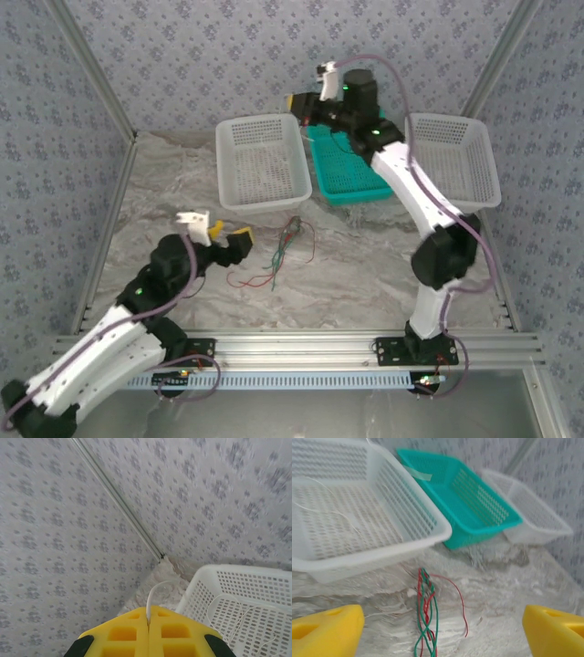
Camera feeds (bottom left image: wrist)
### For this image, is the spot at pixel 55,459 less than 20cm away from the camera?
No

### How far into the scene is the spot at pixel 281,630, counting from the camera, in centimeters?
I'd say 39cm.

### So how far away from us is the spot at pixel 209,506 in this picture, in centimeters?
Depth: 47cm.

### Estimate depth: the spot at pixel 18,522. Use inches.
I'd say 22in.

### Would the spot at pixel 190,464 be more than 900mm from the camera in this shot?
No

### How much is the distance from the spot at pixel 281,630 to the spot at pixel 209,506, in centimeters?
It comes to 33cm.

